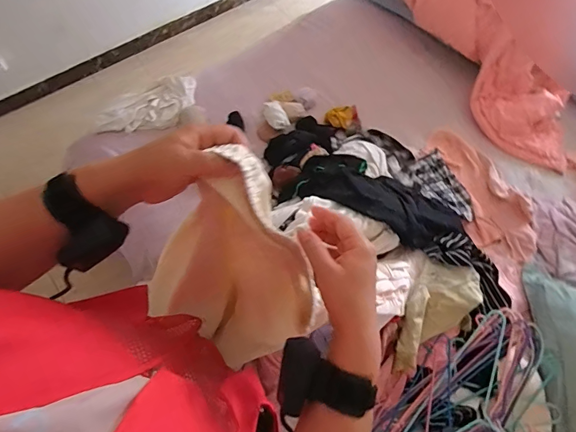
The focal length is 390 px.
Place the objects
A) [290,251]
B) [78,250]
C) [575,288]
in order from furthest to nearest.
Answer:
[575,288]
[290,251]
[78,250]

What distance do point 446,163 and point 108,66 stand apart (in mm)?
1622

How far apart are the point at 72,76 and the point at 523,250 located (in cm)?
195.5

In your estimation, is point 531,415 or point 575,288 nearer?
point 531,415

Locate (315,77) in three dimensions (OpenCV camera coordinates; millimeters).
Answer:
(92, -474, 1327)

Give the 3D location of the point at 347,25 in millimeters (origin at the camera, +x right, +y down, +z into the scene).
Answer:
(200, -645, 1315)

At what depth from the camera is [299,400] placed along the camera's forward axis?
0.378 metres

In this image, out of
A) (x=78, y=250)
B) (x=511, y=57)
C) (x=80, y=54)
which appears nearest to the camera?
(x=78, y=250)

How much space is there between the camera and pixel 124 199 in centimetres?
40.6

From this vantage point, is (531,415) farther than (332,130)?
No

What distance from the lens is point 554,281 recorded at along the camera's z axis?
100.0 cm

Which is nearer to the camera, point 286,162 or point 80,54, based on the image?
point 286,162

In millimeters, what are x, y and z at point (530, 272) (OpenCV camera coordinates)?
(629, 148, 1012)

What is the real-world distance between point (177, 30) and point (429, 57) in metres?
1.257

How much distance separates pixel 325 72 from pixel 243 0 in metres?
1.023

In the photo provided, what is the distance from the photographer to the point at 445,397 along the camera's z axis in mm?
876

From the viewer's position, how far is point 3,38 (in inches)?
61.28

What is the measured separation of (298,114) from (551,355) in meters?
0.890

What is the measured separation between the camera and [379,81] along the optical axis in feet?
4.368

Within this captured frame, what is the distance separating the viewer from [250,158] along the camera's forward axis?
398 mm

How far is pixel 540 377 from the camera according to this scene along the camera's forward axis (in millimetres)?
875

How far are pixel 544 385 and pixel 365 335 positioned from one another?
29.70 inches

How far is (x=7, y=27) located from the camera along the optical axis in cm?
154.7
